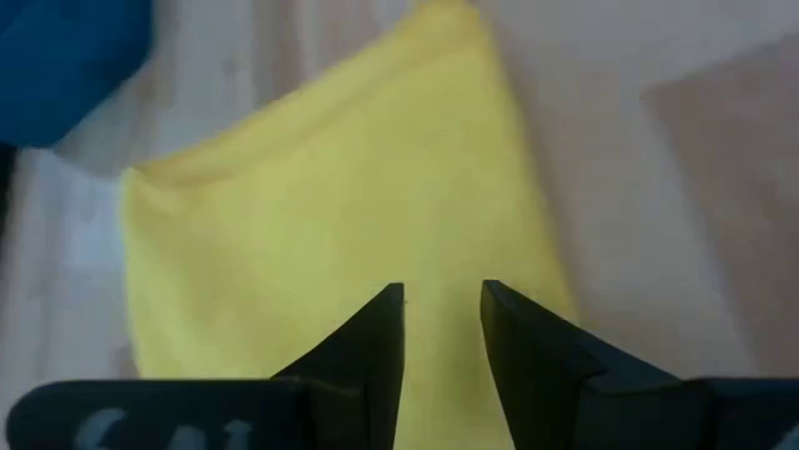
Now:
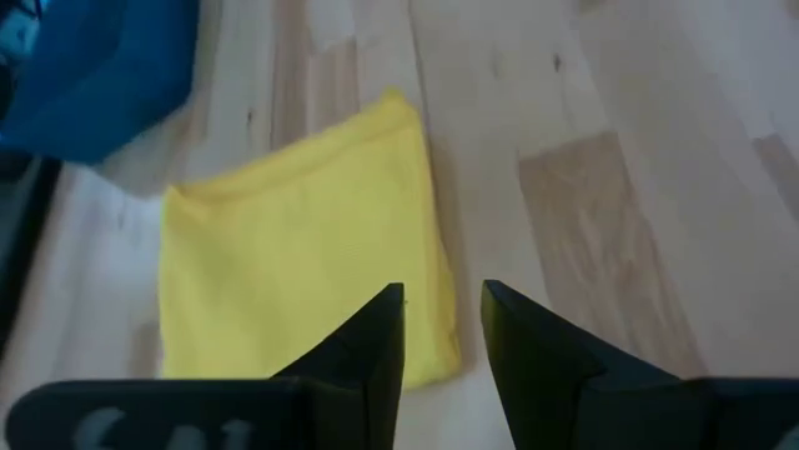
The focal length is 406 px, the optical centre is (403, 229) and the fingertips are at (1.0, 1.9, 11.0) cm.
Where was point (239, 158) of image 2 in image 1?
[219, 122]
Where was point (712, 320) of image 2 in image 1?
out of view
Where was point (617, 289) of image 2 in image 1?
out of view
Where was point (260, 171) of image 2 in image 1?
[244, 137]
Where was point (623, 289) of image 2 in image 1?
out of view
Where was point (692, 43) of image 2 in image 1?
out of view
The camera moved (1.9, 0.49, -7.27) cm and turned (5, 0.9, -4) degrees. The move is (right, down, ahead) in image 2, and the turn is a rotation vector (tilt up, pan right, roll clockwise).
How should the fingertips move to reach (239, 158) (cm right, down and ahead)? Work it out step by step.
Same point in image 1: (219, 122)
Lens distortion: small
Corrected for the turn = (219, 122) rotated by (-5, -0.9, 4) degrees = (222, 146)
Disparity in x = 222 - 239 = -17 px
Pixels from centre = 222 - 403 = -181 px
Depth = (focal length × move right - pixels from centre × move ahead) / disparity = (406 × 1.9 - (-181) × (-7.27)) / (-17) = (771.4 - 1315.87) / (-17) = -544.47 / (-17) = 32.0 cm
Right of the camera = (x - centre x) × depth / focal length = (239 - 403) × 32.0 / 406 = -12.9 cm
Down from the camera = (y - centre y) × depth / focal length = (158 - 229) × 32.0 / 406 = -5.6 cm
From the fingertips = (right, down, depth) - fingertips = (-12.9, -5.6, 32.0) - (1.0, 1.9, 11.0) = (-13.9, -7.5, 21.0) cm
Between the fingers? no
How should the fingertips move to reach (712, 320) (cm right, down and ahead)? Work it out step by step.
Same point in image 1: out of view, so can't triangulate
Estimated depth ≈ 14.5 cm
Right of the camera ≈ 11.2 cm
Down from the camera ≈ 3.3 cm
From the fingertips = (right, down, depth) - fingertips = (11.2, 3.3, 14.5) - (1.0, 1.9, 11.0) = (10.2, 1.4, 3.5) cm
Between the fingers? no
